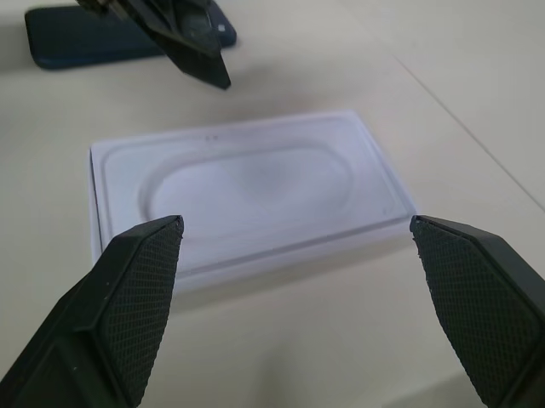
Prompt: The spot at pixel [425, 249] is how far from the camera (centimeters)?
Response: 9.3 centimeters

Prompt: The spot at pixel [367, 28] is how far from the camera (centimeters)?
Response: 35.2 centimeters

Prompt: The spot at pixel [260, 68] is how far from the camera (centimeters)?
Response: 28.7 centimeters

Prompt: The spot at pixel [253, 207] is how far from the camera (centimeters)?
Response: 20.4 centimeters

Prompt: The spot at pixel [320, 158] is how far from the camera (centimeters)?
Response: 23.4 centimeters

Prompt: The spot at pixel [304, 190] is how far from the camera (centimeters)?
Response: 21.6 centimeters

